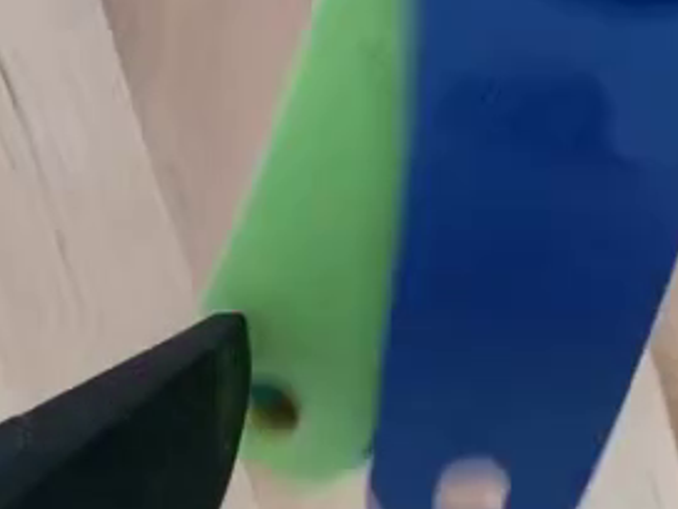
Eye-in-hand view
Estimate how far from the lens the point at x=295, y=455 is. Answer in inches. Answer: around 5.0in
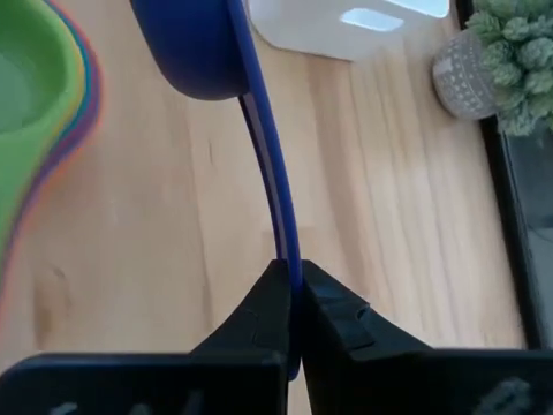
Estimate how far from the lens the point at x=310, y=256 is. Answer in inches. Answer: around 11.2in
